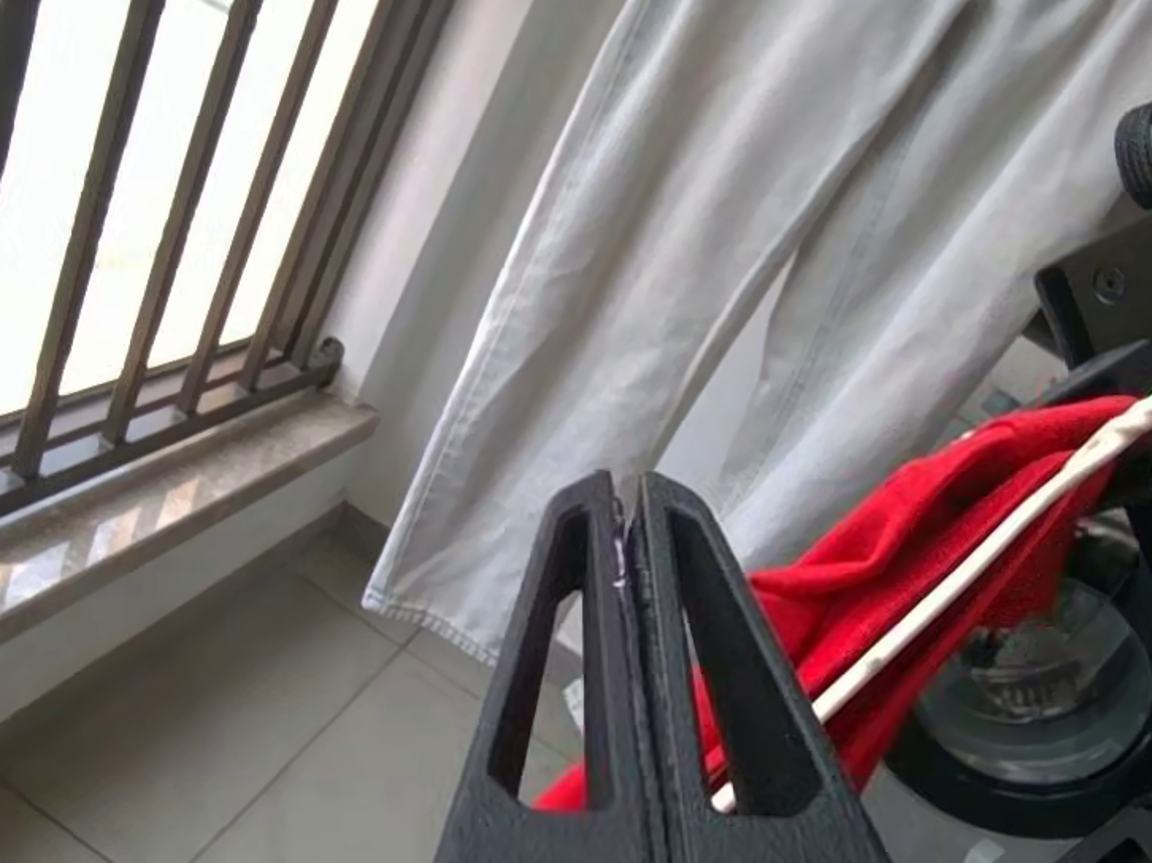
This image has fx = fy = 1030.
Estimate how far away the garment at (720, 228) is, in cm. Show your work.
True size ≈ 37.2 cm
Endpoints: (567, 127), (967, 391)
Size in the image = √((967 - 567)² + (391 - 127)²) = 479 px
Distance from the camera = focal length · true size / size in the image = 1030 · 37.2 / 479 = 80.0 cm
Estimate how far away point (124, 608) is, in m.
1.215
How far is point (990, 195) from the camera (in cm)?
70.8
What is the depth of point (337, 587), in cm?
168.6
